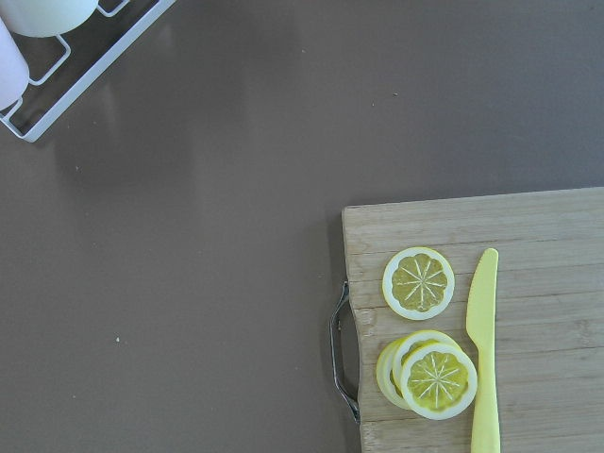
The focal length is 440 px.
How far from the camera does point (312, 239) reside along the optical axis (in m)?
0.374

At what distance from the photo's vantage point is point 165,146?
1.248 feet

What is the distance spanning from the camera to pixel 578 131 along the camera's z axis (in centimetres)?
38.0

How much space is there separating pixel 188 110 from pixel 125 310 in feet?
0.587

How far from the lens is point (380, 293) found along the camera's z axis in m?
0.352

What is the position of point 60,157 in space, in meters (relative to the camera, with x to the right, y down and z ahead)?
(-0.209, -0.062, 0.380)

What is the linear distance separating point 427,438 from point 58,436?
30.0 centimetres

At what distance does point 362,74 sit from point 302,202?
125 mm

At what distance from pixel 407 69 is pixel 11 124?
0.347m

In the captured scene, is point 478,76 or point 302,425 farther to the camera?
point 478,76

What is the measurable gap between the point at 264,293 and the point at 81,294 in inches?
6.08

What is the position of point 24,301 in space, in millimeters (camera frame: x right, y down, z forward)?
(-235, 61, 369)

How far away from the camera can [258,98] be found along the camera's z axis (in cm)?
38.4

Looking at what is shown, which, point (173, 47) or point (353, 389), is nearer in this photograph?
point (353, 389)

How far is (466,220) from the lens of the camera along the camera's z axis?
359 millimetres

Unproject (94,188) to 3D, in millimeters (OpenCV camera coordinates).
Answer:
(-178, -35, 377)

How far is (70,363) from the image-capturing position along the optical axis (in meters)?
0.365

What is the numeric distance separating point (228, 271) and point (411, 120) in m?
0.205

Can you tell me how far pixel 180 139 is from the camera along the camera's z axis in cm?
38.1

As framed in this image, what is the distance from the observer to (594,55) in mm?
386
